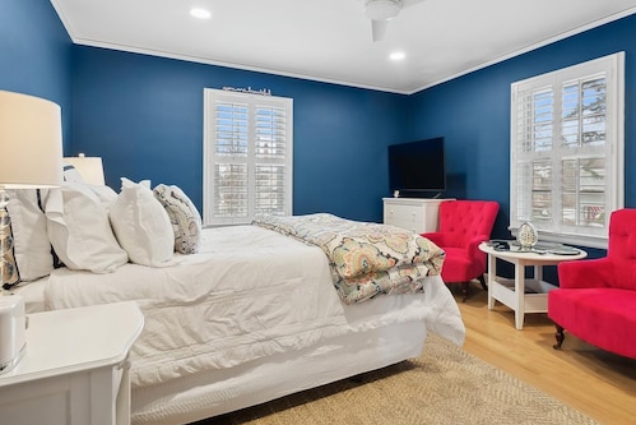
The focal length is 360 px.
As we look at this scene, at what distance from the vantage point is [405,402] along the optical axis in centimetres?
202

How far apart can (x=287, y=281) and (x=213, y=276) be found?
1.23 feet

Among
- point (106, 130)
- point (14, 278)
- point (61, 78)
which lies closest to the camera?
point (14, 278)

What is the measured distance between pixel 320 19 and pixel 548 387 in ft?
10.6

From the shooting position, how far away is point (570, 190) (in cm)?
334

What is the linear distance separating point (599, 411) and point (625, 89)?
8.53 ft

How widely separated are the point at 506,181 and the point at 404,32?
203cm

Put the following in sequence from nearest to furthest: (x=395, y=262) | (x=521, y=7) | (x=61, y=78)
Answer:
(x=395, y=262) → (x=521, y=7) → (x=61, y=78)

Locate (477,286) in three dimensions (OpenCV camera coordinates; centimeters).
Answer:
(194, 89, 431)

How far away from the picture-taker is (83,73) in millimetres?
3856

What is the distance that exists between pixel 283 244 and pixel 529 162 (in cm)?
295

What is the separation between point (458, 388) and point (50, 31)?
3.95m

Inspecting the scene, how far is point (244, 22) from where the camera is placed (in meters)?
3.26

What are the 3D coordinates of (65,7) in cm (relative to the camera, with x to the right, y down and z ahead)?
(-209, -172, 310)

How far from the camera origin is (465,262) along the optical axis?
3.62 metres

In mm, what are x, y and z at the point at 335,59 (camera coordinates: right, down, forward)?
(220, -1795, 4143)

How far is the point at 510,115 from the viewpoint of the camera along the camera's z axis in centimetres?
390

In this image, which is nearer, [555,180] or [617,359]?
[617,359]

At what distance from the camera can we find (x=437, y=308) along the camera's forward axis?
2.28 m

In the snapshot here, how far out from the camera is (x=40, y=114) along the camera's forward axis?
113 cm

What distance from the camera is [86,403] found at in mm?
1035

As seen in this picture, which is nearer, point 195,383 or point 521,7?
point 195,383

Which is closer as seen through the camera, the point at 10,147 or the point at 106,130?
the point at 10,147
